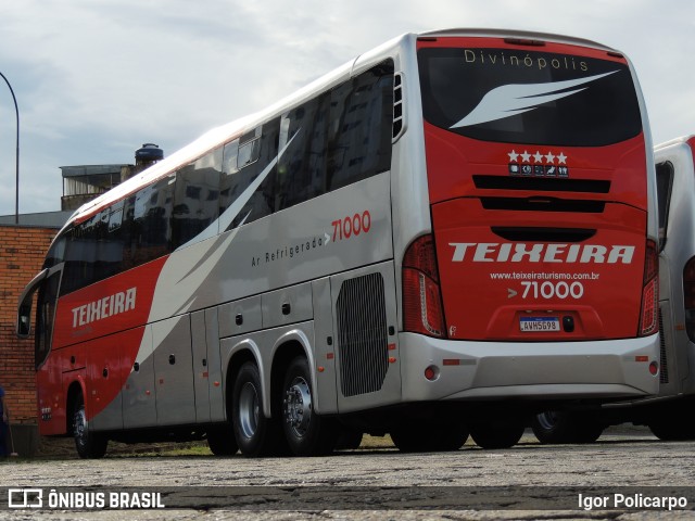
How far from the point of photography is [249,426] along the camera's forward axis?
14.2 meters

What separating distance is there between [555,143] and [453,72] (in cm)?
109

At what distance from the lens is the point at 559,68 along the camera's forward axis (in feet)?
40.0

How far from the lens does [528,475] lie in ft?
23.9

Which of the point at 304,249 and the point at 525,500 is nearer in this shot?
the point at 525,500

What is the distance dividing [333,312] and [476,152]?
6.65 feet

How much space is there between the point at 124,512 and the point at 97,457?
48.1 feet

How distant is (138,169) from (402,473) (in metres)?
27.6

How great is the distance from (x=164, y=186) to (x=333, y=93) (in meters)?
4.61

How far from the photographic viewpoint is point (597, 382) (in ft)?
38.4

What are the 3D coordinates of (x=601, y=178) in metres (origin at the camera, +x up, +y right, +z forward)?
(0.72, 2.24, 11.93)

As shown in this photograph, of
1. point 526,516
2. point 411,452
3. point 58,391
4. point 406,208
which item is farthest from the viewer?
point 58,391

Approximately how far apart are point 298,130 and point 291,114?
0.99ft

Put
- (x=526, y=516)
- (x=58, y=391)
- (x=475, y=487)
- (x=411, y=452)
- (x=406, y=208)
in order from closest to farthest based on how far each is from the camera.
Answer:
(x=526, y=516) < (x=475, y=487) < (x=406, y=208) < (x=411, y=452) < (x=58, y=391)

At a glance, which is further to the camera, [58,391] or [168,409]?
[58,391]

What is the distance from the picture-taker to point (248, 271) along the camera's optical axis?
46.2 ft

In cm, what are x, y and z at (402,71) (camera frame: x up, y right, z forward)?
(163, 47, 1158)

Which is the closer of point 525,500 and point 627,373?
point 525,500

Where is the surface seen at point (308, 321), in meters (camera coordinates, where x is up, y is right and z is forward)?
(-0.58, -0.37, 12.81)

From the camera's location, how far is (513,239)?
11.7 meters

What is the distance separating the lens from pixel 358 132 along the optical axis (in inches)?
478

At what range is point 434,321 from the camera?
1138 cm

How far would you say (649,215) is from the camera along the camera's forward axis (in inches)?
480
